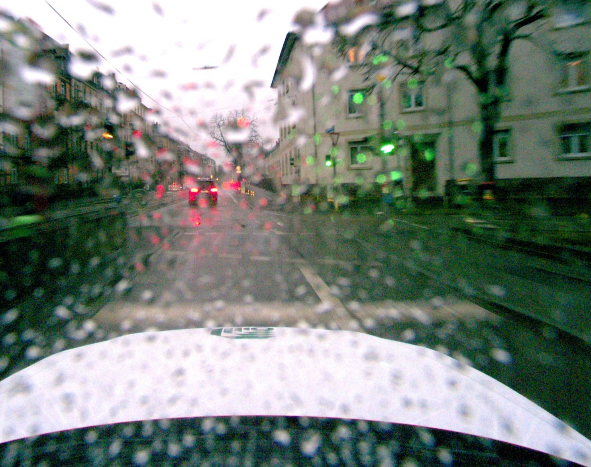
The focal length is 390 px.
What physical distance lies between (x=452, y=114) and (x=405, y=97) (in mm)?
2599

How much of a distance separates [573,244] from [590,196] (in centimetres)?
1459

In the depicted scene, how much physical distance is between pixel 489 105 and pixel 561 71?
3.11m

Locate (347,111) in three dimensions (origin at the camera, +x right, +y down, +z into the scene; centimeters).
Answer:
(293, -719, 2302)

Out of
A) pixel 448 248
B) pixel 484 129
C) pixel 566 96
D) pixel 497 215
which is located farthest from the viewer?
pixel 566 96

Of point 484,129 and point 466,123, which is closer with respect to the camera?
point 484,129

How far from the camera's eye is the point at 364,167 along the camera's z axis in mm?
23103

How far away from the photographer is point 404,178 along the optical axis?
22.6 metres

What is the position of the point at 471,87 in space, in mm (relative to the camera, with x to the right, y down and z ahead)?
(8904, -7528, 20816)

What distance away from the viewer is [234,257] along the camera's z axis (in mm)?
8051

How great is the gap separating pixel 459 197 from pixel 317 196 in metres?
8.38

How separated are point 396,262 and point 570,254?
2794 mm

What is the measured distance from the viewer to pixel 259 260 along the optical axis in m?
7.83

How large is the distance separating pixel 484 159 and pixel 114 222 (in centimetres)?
1609

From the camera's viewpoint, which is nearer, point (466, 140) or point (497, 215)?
point (497, 215)

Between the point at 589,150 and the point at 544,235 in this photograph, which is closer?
the point at 544,235

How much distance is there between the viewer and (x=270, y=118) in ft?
100

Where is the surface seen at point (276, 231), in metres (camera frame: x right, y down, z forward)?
(-0.69, -0.09, 12.26)

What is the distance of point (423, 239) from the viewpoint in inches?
405

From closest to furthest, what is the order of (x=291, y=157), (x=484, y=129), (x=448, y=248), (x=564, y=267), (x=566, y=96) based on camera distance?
(x=564, y=267)
(x=448, y=248)
(x=484, y=129)
(x=566, y=96)
(x=291, y=157)

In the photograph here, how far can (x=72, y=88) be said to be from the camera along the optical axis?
4.61 metres

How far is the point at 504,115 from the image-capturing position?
2047 centimetres

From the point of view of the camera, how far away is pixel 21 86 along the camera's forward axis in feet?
14.3
